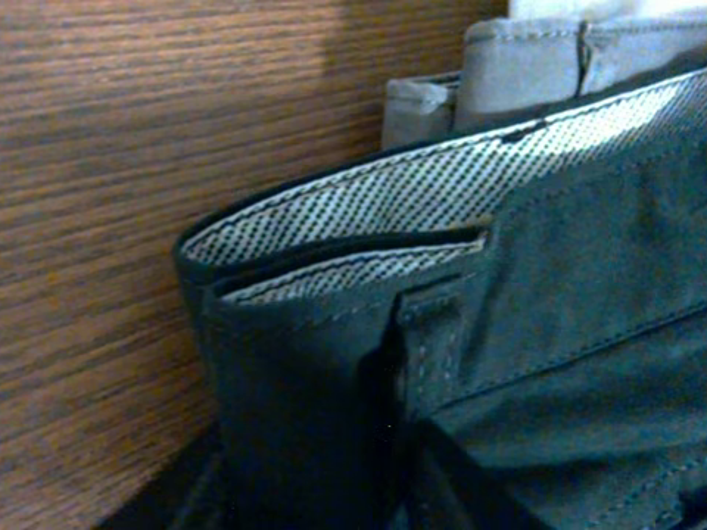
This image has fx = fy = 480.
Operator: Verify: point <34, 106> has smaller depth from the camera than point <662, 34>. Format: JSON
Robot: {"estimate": true}
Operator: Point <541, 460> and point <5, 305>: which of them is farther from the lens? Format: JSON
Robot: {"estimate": "point <541, 460>"}
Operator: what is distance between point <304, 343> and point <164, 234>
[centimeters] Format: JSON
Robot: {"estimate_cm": 4.7}
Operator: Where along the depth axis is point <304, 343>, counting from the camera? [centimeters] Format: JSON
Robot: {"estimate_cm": 7.1}
